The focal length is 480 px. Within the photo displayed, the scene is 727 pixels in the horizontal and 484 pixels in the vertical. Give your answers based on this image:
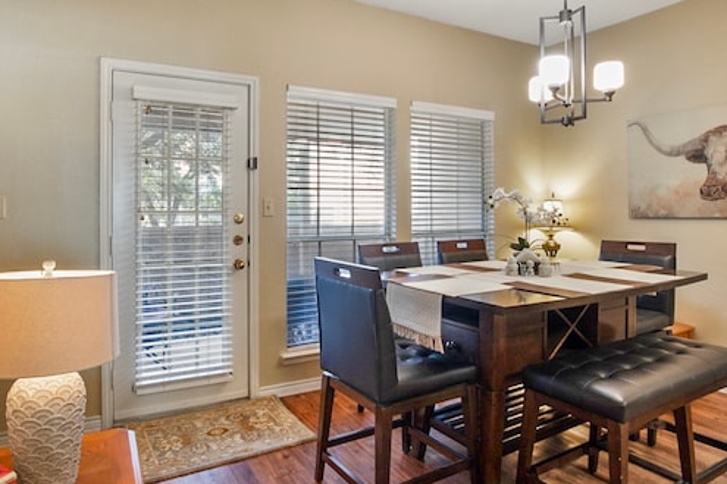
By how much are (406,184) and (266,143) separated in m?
1.16

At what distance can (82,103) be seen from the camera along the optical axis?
2472 mm

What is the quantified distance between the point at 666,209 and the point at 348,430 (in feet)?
9.16

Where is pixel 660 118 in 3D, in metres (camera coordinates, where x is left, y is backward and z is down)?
(-2.16, -3.66, -0.91)

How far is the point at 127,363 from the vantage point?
2643mm

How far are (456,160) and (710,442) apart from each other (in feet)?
8.05

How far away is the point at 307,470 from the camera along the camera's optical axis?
2273 mm

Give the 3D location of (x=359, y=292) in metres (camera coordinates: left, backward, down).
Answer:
(0.02, -1.76, 0.18)

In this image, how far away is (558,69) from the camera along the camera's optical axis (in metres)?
2.50

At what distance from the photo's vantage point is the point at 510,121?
14.0 feet

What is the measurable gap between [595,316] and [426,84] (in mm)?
2235

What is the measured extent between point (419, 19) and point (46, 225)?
2929 mm

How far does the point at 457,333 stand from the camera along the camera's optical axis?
2.10 meters

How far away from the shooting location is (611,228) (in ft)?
13.3

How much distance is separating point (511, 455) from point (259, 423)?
4.43 ft

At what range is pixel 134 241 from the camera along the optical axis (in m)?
2.63

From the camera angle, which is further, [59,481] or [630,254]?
[630,254]

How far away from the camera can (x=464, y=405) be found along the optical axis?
6.58 feet

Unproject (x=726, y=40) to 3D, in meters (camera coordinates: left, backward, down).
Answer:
(-2.39, -3.33, -1.34)

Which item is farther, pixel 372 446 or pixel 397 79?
pixel 397 79

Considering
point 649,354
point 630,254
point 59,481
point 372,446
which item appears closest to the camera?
point 59,481

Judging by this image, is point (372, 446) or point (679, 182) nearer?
point (372, 446)

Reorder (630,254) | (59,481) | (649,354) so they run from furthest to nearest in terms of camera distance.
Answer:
(630,254) > (649,354) > (59,481)
